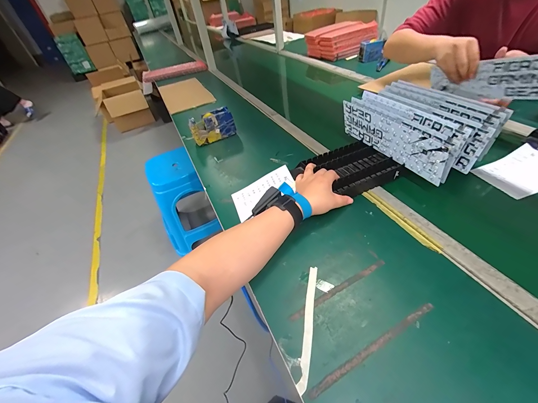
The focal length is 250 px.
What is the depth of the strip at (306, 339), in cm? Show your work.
Edges: (315, 267), (301, 395)
True size ≈ 18.7 cm
Apparent size = sqrt((315 - 301)^2 + (395 - 267)^2) = 129 px
Depth = focal length * true size / apparent size = 250 * 18.7 / 129 = 36.2 cm
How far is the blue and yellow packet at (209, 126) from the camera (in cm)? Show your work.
Edges: (191, 134), (233, 119)
True size ≈ 13.8 cm
Apparent size = sqrt((233 - 191)^2 + (134 - 119)^2) = 45 px
Depth = focal length * true size / apparent size = 250 * 13.8 / 45 = 76.7 cm
